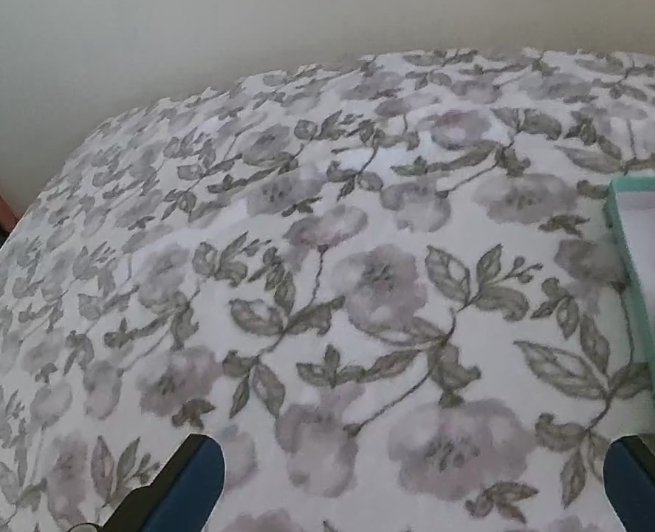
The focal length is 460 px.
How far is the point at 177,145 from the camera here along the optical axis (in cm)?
58.1

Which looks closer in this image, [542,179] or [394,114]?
[542,179]

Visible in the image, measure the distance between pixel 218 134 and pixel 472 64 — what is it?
321 mm

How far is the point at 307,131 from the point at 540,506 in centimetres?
41.8

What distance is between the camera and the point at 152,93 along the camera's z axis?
2.514 feet

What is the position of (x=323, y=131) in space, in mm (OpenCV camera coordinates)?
(-7, -142, 468)

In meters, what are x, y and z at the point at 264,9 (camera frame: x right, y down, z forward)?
(-0.107, -0.376, 0.592)

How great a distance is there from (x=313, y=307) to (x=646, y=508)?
26.1 cm

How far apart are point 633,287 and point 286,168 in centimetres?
32.9

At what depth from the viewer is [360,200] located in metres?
0.374

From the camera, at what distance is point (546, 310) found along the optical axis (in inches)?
9.99

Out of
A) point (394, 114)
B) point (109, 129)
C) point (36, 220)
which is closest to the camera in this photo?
point (394, 114)

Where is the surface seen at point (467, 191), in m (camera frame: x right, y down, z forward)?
(0.108, -0.060, 0.342)

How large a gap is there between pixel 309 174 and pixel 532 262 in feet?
0.687

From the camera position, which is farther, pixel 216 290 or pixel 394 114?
pixel 394 114

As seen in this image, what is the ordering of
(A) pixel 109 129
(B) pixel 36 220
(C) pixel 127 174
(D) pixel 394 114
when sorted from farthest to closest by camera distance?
(A) pixel 109 129
(B) pixel 36 220
(C) pixel 127 174
(D) pixel 394 114

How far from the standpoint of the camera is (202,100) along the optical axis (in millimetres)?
663

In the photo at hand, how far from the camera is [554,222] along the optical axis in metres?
0.294

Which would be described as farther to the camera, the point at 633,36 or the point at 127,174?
the point at 127,174

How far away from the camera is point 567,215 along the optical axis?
294mm

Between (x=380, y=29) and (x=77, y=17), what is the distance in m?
0.597

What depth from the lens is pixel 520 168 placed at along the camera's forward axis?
1.114 ft

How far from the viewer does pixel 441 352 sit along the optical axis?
262 millimetres
